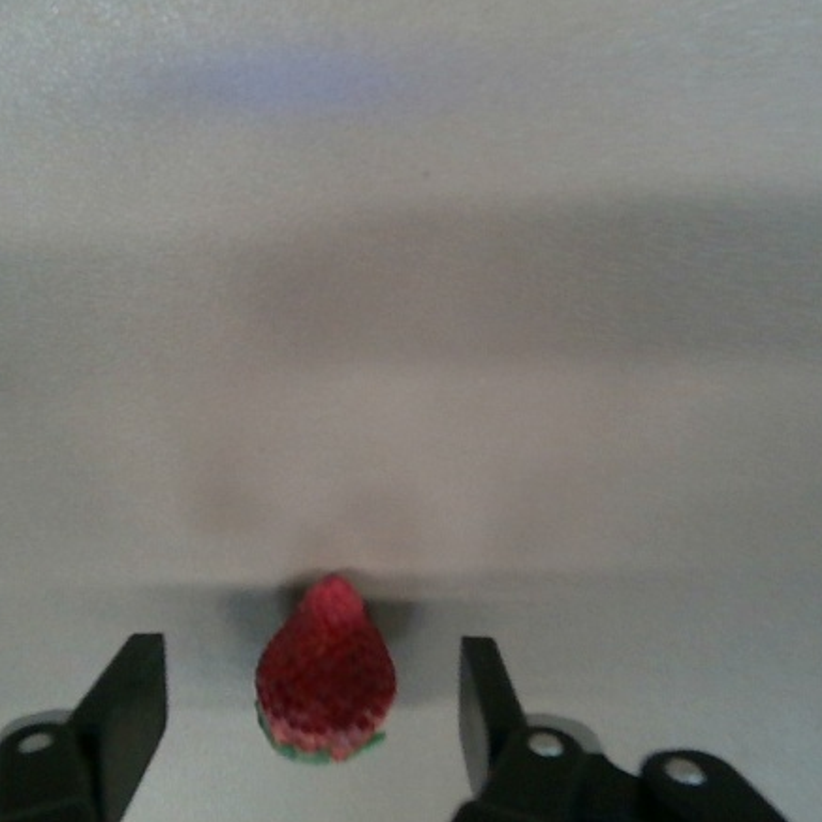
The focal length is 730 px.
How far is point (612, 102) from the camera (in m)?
0.132
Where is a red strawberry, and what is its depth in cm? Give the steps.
Location: (326, 670)
Edges: (288, 619), (359, 747)
Size in the image = √((359 - 288)² + (747 - 619)²) = 146 px
Real size ≈ 3.1 cm
Distance = focal length · real size / size in the image = 730 · 3.1 / 146 = 15.5 cm
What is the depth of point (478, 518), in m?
0.165
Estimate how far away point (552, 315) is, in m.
0.147
